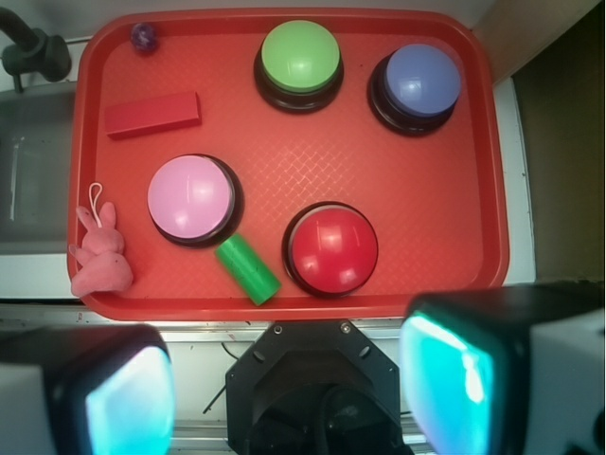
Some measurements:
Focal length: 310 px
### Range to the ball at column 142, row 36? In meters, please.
0.285m

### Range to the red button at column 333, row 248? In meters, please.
0.254m

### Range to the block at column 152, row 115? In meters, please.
0.285m

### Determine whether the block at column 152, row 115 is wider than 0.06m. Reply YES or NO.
NO

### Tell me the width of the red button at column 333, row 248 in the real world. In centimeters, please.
8.1cm

